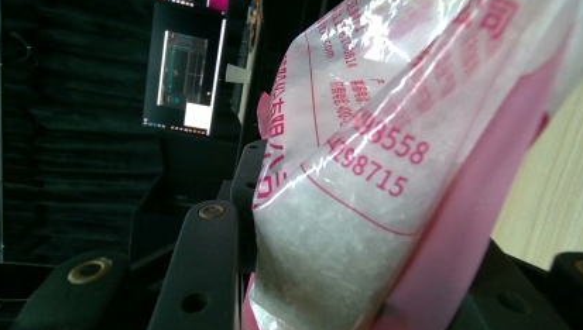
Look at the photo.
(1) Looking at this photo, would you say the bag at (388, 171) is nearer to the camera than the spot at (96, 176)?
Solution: yes
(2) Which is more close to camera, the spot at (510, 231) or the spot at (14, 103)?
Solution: the spot at (510, 231)
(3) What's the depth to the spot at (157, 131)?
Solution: roughly 1.83 m
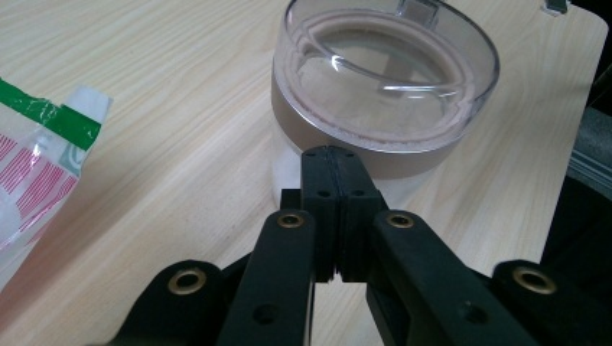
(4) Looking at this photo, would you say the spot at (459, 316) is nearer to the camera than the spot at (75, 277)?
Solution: yes
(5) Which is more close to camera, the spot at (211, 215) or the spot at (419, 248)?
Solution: the spot at (419, 248)
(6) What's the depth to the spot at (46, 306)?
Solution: roughly 0.15 m
